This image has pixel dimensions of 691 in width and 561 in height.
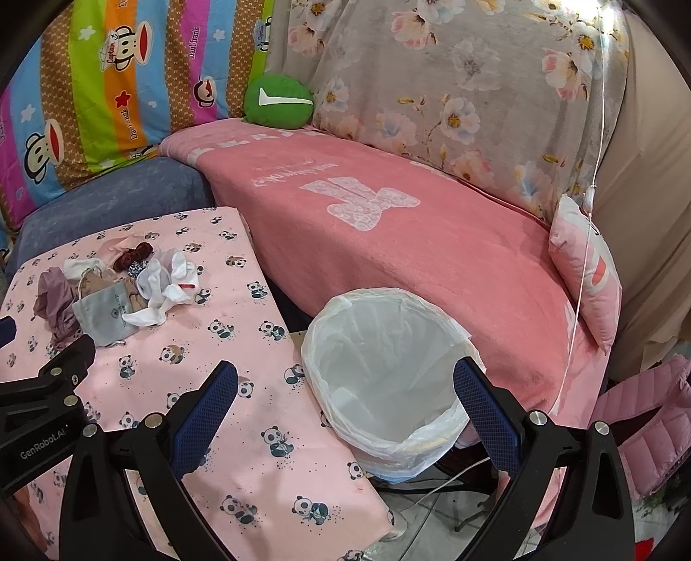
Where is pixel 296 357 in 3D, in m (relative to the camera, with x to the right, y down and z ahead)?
(-0.062, 0.081, 0.317)

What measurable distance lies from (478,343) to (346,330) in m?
0.212

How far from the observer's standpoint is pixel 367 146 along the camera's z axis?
101.0cm

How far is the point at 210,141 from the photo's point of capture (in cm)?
76.9

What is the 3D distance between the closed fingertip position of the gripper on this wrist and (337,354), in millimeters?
327

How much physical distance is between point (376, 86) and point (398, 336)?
37.87 inches

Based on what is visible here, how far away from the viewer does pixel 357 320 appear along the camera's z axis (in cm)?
41.9

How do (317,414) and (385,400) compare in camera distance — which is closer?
(317,414)

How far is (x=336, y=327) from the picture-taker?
1.265 feet

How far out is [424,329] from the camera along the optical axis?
1.380 feet

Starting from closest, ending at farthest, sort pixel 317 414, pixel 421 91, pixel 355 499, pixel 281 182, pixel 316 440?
pixel 355 499
pixel 316 440
pixel 317 414
pixel 281 182
pixel 421 91

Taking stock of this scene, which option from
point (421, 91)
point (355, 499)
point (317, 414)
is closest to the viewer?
point (355, 499)

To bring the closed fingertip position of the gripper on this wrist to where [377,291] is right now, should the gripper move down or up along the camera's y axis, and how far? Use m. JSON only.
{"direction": "up", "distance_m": 0.036}

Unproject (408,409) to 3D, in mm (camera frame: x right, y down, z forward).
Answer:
(116, 226, 467)

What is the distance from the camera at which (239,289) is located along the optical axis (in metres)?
0.376

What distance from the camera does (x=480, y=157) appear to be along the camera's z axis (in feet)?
2.544

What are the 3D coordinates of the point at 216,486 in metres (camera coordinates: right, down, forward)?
(-0.127, 0.189, 0.184)

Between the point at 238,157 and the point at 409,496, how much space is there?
1272 mm

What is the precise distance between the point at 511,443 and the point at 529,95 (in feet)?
3.224

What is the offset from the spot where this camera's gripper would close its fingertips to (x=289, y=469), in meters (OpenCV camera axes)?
(-0.058, 0.139, 0.088)

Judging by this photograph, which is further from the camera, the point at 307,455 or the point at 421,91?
the point at 421,91

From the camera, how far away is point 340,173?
691 mm

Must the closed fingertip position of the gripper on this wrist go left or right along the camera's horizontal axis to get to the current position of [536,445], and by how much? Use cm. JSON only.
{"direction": "right", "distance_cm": 5.3}

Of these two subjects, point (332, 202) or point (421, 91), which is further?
point (421, 91)

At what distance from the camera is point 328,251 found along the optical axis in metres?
0.495

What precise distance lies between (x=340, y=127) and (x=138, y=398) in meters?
1.224

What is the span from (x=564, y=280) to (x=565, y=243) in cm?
12.7
